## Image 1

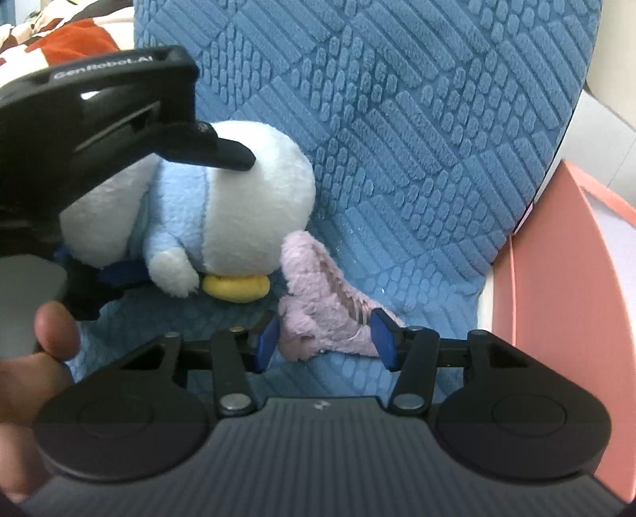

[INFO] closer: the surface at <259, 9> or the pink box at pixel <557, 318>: the pink box at pixel <557, 318>
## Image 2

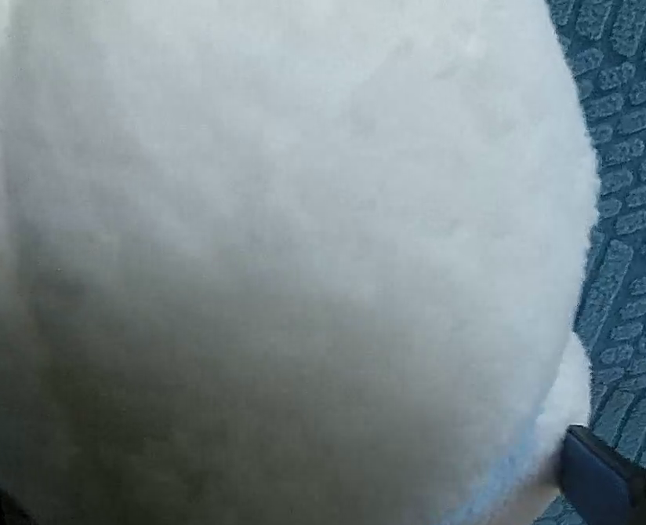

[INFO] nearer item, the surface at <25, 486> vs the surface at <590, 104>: the surface at <25, 486>
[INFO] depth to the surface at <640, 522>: 7.1 cm
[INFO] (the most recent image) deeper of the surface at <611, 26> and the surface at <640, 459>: the surface at <640, 459>
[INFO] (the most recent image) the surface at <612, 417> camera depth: 20.9 cm
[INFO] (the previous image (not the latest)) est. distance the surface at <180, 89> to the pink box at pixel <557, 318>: 20.3 cm
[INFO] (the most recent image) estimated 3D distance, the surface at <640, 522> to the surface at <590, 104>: 14.0 cm
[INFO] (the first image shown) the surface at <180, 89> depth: 8.8 cm
